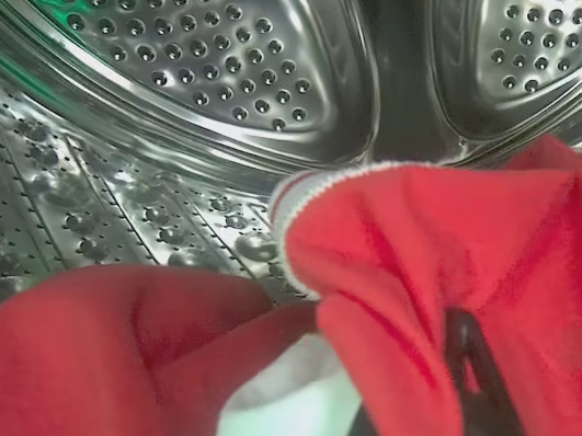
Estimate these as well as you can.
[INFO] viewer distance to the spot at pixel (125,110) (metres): 0.370
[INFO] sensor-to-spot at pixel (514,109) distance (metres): 0.347
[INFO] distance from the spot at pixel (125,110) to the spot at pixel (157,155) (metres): 0.031
